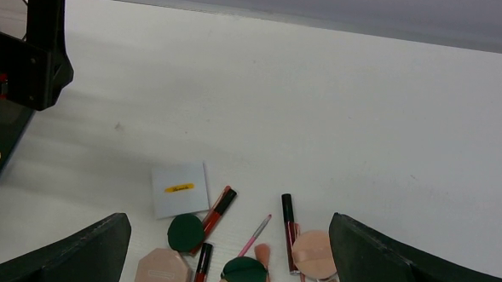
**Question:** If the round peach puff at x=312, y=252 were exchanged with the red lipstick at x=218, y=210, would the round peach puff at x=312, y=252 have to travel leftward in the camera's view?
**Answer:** yes

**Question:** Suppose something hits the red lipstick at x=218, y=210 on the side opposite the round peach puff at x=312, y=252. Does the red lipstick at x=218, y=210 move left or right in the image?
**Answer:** right

